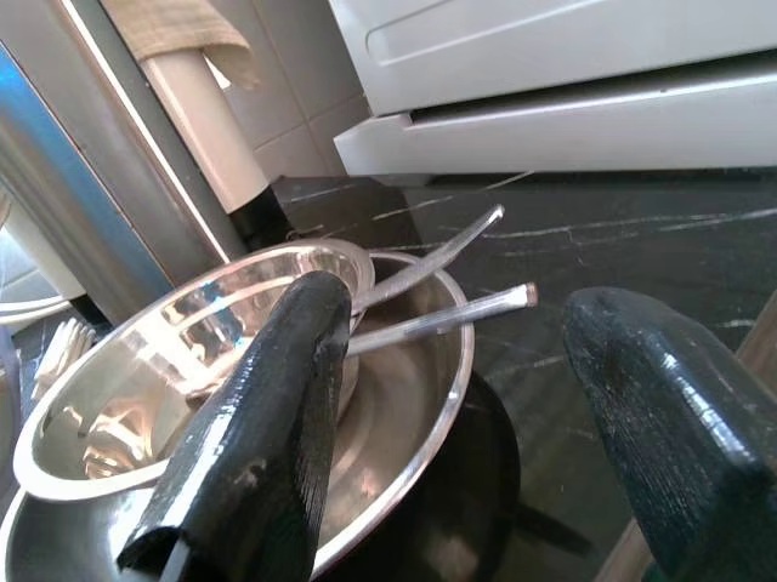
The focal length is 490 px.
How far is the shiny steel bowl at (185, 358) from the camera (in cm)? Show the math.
Actual size ≈ 14.8 cm
Endpoints: (33, 493), (319, 240)
Size in the image = √((319 - 33)² + (493 - 240)²) = 382 px
Distance from the camera = focal length · actual size / size in the image = 490 · 14.8 / 382 = 19.0 cm
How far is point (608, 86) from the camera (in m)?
0.326
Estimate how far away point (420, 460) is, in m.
0.130
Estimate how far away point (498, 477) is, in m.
0.158
